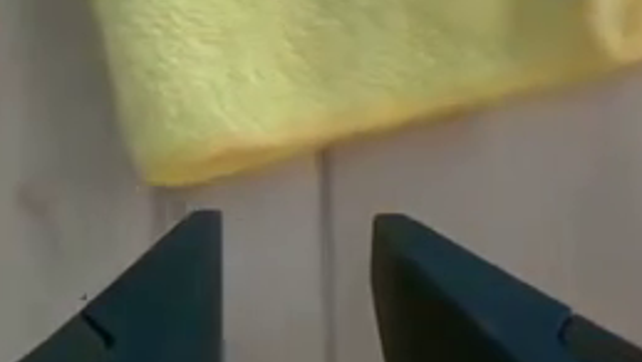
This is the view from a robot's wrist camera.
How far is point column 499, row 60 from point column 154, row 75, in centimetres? It's about 8.7 centimetres.
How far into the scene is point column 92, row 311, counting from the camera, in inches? Close to 2.9 inches.
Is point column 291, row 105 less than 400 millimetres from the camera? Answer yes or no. yes
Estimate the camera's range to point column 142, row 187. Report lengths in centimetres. Point column 142, row 187 sits about 20.9 centimetres away.
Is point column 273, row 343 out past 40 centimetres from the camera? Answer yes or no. no
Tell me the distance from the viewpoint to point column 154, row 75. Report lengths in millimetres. The depth is 199 millimetres.
